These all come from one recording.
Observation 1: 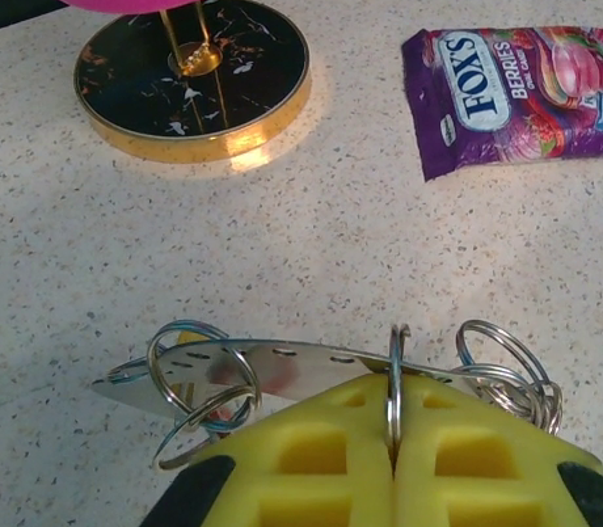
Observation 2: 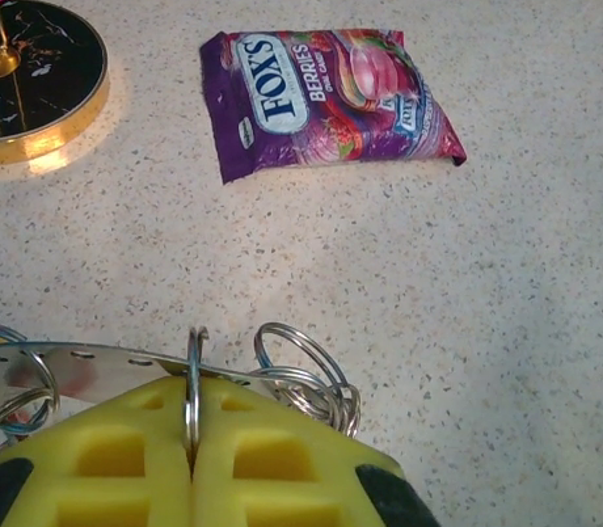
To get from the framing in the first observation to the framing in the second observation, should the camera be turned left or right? right
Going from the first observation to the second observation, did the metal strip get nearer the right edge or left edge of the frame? left edge
